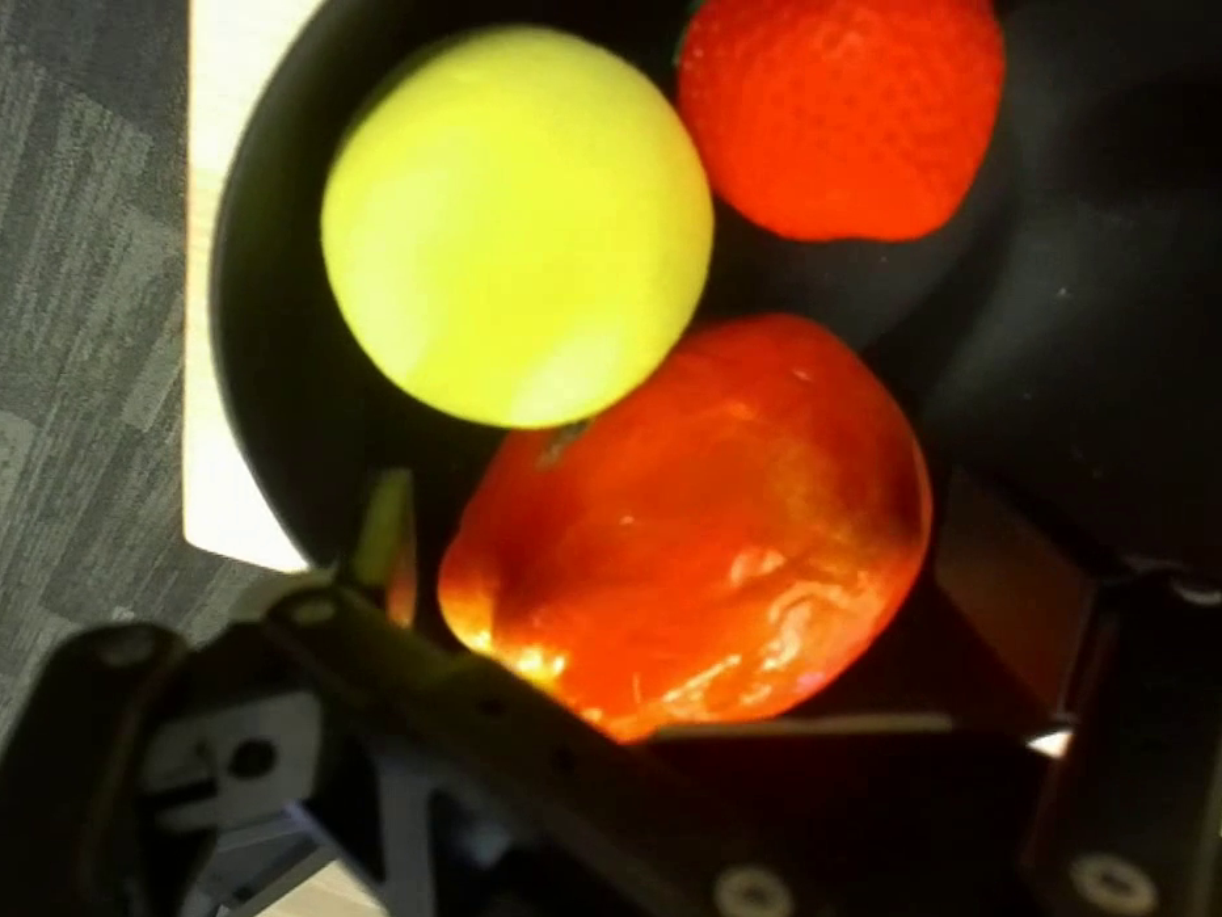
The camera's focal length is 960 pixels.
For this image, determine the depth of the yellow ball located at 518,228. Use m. Around 0.127 m.
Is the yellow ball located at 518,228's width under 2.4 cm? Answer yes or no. No.
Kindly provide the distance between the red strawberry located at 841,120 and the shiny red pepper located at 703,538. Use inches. Around 2.4 in.
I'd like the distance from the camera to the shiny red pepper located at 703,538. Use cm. Around 14.2 cm.
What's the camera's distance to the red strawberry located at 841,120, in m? Around 0.130 m.
